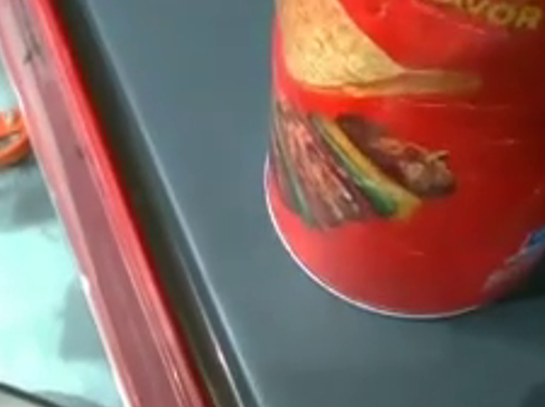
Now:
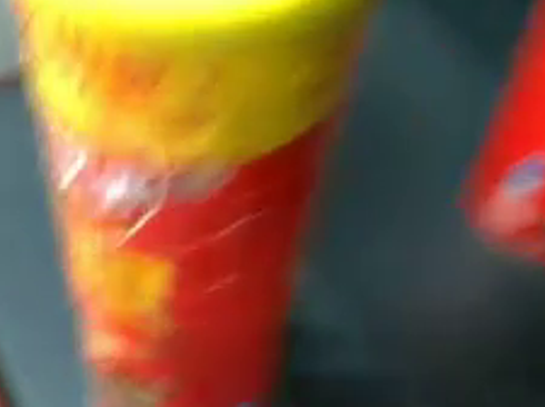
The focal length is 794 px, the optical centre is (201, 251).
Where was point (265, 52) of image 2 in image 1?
out of view
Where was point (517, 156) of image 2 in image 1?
out of view
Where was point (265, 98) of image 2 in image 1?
out of view
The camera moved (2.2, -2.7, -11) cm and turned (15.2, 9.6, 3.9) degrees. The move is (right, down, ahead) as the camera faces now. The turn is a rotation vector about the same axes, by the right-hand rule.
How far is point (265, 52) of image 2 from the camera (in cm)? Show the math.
Same point in image 1: out of view, so can't triangulate
Depth by eye ≈ 13.1 cm
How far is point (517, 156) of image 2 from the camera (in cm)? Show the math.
Same point in image 1: out of view, so can't triangulate
Depth by eye ≈ 32.1 cm
